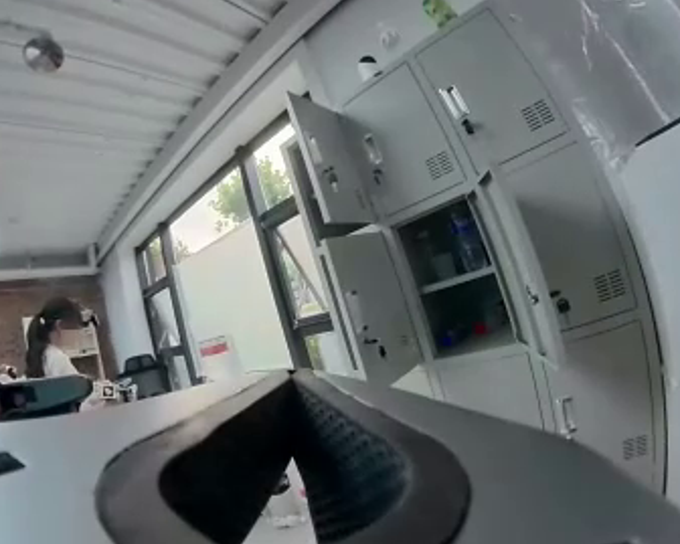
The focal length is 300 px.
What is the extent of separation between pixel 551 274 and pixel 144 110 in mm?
2494

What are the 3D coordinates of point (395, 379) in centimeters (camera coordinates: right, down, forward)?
(15.1, 28.7, 81.9)

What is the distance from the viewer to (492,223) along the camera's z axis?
666 millimetres

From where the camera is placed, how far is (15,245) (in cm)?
247.1

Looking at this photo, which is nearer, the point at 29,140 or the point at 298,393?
the point at 298,393

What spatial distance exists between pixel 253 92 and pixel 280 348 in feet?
6.339

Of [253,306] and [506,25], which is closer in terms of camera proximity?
[506,25]

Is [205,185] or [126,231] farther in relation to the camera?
[126,231]

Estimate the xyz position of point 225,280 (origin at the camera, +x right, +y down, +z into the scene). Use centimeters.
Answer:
(-104.5, 9.4, 269.9)

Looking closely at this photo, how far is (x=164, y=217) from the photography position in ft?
9.870

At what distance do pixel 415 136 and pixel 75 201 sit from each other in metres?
3.257

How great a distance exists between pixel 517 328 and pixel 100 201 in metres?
3.545

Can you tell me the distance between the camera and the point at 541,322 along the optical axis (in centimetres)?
58.4

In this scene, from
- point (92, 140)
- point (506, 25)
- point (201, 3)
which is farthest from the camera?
point (92, 140)

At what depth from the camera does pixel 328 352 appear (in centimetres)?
218.6

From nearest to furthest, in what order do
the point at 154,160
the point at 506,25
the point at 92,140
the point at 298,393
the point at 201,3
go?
the point at 298,393, the point at 506,25, the point at 201,3, the point at 92,140, the point at 154,160

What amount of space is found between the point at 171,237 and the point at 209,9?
2.606 m

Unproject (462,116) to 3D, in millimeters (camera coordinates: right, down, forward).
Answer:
(348, -413, 755)

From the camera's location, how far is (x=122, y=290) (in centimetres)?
344.4

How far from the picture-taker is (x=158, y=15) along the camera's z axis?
1.117 meters

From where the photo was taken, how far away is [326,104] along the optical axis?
1493 millimetres

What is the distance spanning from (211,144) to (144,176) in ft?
3.296

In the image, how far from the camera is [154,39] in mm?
1251
